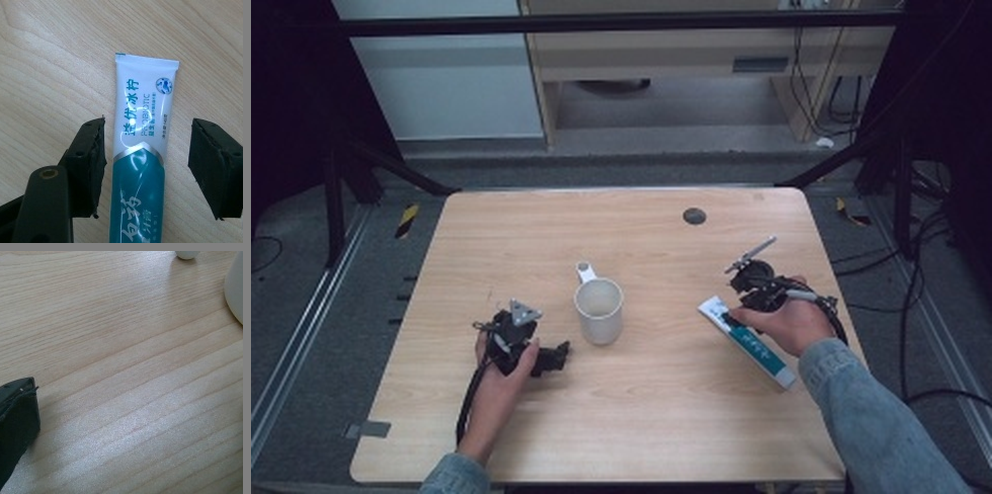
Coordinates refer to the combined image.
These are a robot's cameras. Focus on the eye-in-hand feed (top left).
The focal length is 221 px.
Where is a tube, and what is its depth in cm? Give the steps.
Position in the image: (143, 152)
Edges: (113, 147), (166, 149)
Apparent size = √((166 - 113)² + (149 - 147)²) = 53 px
True size ≈ 3.5 cm
Depth = focal length × true size / apparent size = 221 × 3.5 / 53 = 14.6 cm
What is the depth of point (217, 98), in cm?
16.5
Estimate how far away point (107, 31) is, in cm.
16.8
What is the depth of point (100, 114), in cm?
16.0
